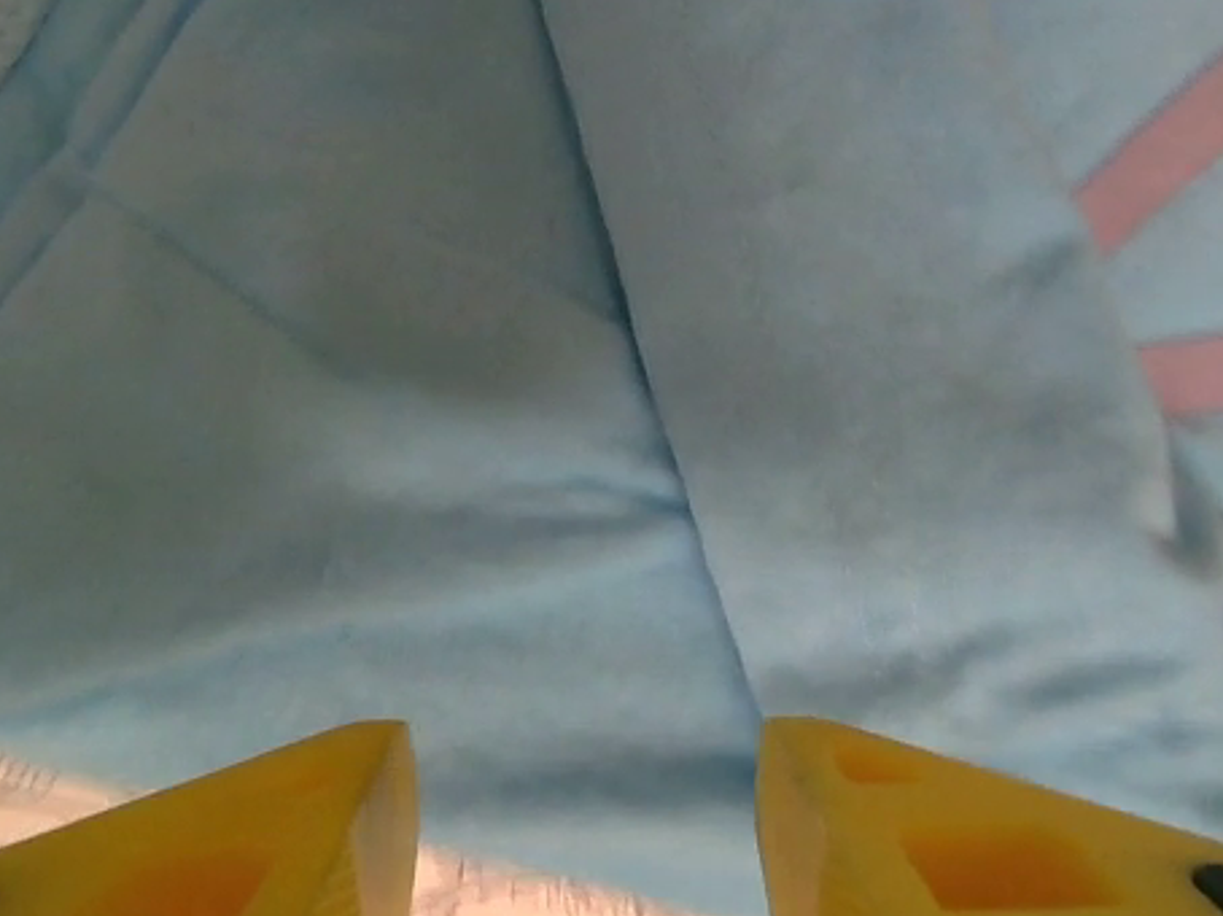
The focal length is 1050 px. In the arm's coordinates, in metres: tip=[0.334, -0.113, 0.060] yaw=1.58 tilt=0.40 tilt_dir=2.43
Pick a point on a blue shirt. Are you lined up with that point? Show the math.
Blue shirt: at (507, 273)
Where the gripper would land: (507, 620)
Error right in the picture ≈ 0.002 m
Error up in the picture ≈ 0.041 m
Picture right, in the arm's axes = (cos(yaw), sin(yaw)) = (cos(1.58), sin(1.58)) = (-0.009, 1.000)
Picture up, in the arm's axes = (-sin(yaw), cos(yaw)) = (-1.000, -0.009)
Move = error right × picture right + error up × picture up = 0.002 × (-0.009, 1.000) + 0.041 × (-1.000, -0.009) = (-0.041, 0.002) m
Goal = tip + move = (0.334, -0.113) + (-0.041, 0.002) = (0.293, -0.111) m
Length of the move = √((-0.041)² + 0.002²) = 0.041 m
Lined up (within 0.02 m)? 0.041 ≥ 0.02, so no
